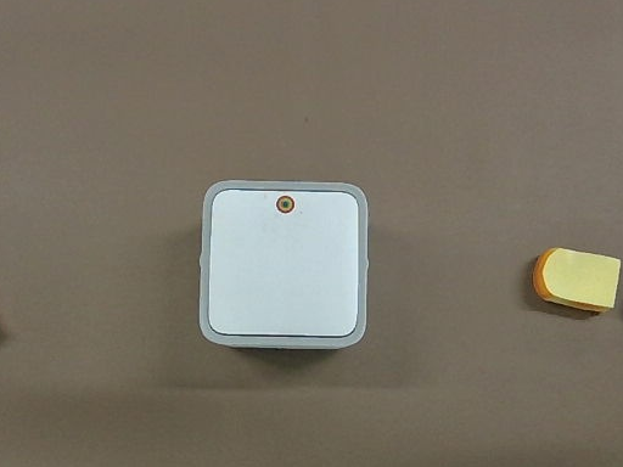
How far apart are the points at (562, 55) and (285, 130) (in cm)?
31.9
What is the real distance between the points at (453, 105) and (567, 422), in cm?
35.8
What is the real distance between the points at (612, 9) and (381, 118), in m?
0.290
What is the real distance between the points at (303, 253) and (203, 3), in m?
0.347
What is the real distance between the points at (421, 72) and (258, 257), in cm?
31.3
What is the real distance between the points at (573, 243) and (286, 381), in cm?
33.8
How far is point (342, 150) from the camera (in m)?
0.897
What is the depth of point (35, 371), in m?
0.863
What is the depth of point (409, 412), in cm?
86.0
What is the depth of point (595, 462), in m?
0.861
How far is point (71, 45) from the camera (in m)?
0.916
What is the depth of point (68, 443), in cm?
85.3
